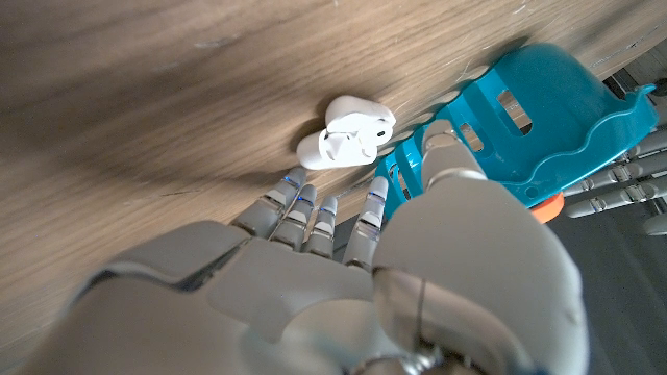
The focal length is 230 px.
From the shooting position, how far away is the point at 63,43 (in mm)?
46

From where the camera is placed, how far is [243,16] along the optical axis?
2.15 inches

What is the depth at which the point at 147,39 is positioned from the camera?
0.051m

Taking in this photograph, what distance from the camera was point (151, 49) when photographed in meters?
0.053

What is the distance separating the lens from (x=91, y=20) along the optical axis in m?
0.045

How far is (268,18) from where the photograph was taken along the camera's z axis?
0.057m

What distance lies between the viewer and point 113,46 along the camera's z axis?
4.9 cm

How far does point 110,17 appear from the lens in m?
0.046

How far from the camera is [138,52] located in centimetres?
5.2
